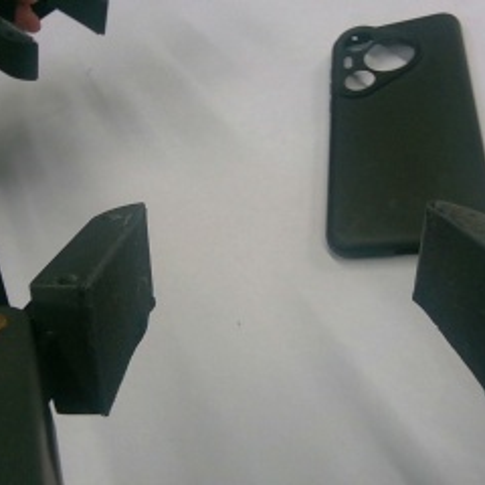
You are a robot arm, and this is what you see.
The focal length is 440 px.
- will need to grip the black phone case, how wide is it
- About 3 inches.
